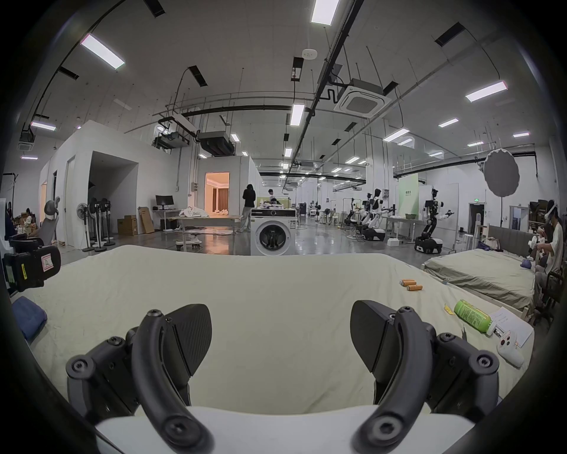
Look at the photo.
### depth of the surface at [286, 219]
85.0 in

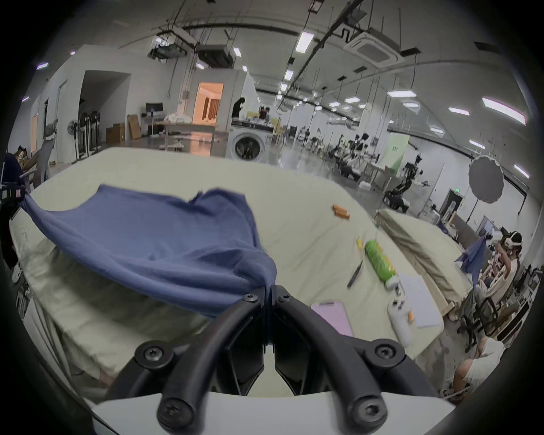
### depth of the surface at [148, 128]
163.5 in

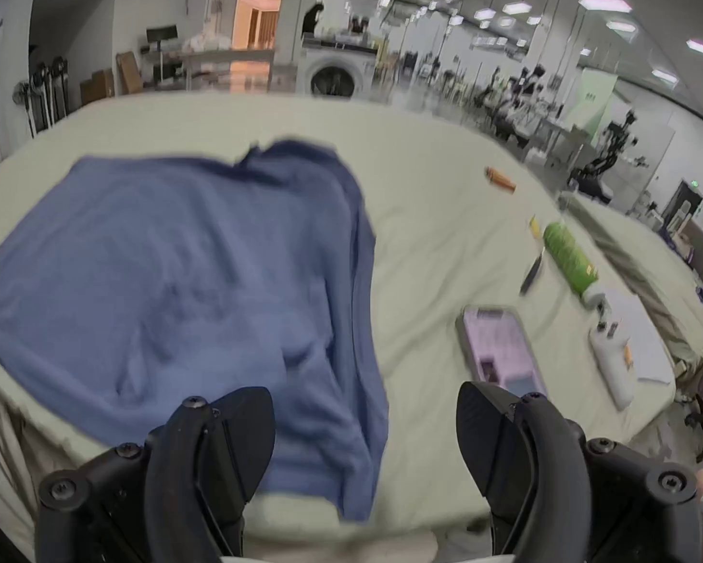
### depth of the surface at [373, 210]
15.8 in

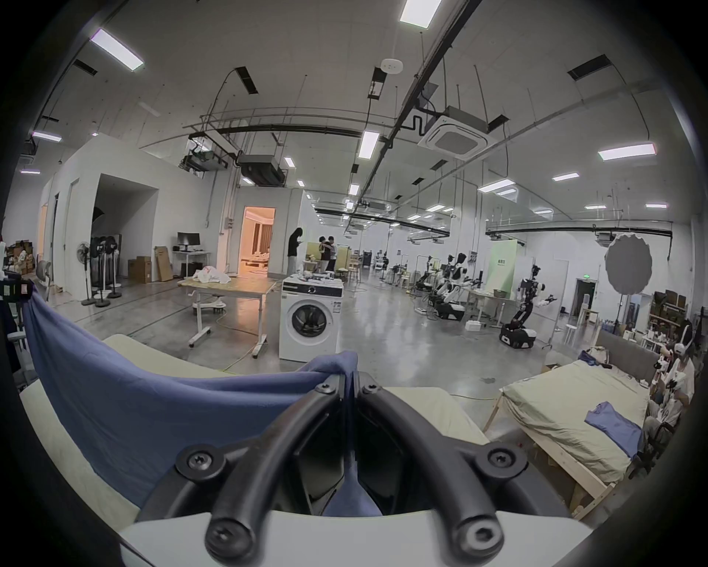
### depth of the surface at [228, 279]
79.2 in

